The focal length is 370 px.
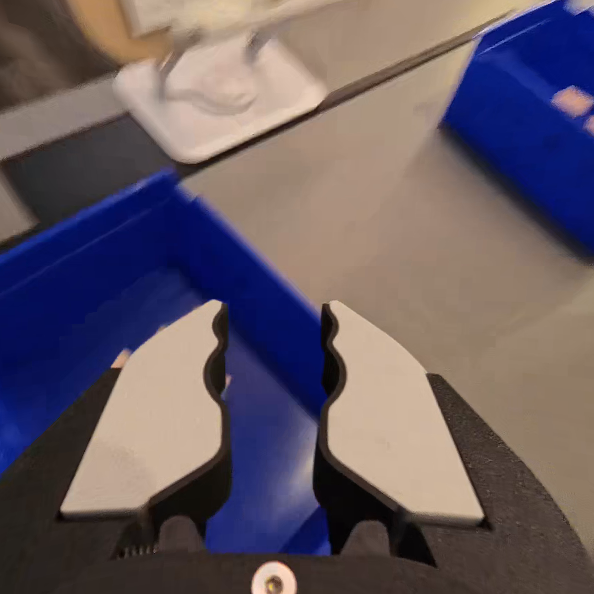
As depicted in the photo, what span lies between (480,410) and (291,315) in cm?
21.8

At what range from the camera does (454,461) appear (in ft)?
0.23

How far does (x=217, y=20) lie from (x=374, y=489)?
0.36m

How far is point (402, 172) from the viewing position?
482 mm

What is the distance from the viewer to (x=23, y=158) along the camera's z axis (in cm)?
39.0

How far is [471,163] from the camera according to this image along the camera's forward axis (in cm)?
51.2

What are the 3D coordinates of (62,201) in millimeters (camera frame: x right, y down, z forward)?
(-240, -95, 375)

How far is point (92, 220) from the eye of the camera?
264 mm

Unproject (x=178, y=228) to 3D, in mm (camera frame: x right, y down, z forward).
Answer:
(-106, -58, 329)

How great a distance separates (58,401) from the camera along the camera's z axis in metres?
0.29

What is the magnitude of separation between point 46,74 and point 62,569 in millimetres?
1882

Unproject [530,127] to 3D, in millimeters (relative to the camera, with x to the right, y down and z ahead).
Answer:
(264, -188, 455)

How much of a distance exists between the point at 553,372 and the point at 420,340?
5.62 inches

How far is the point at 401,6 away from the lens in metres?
0.65

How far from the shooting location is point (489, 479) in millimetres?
68

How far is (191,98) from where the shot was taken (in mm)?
467
